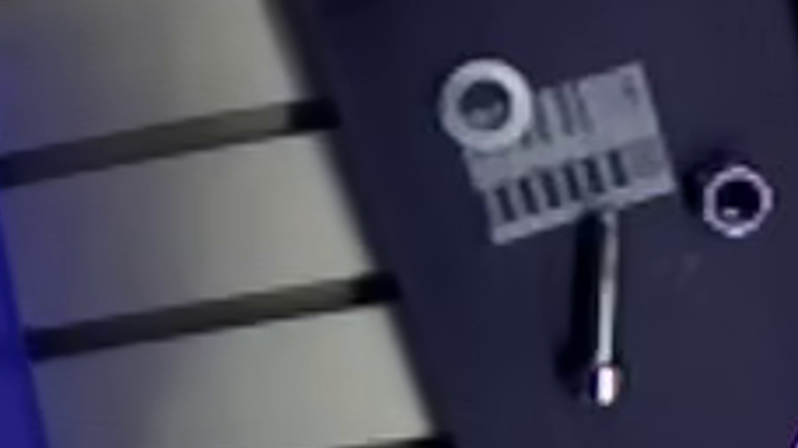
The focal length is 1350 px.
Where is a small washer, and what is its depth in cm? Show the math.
Position in the image: (484, 92)
Opposite edges: (439, 106), (533, 106)
Size in pixels = 533 - 439 = 94 px
Real size ~ 2.4 cm
Distance from the camera = focal length * real size / size in pixels = 1350 * 2.4 / 94 = 34.5 cm
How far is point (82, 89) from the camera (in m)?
0.34
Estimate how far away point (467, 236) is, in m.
0.35
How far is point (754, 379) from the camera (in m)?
0.37
